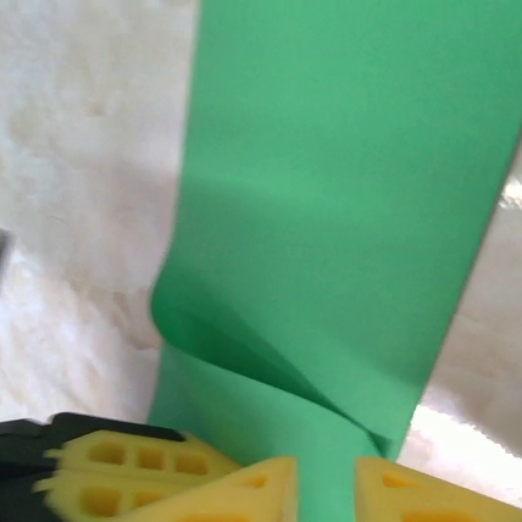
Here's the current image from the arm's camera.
How far should I advance the hand so its fingertips are level with the green paper sheet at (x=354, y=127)?
[A] 4.5 centimeters
[B] 8.8 centimeters
[A] 4.5 centimeters

The gripper needs to line up with the green paper sheet; what side-to-side move does that take in cm?
0.6 centimeters to the right.

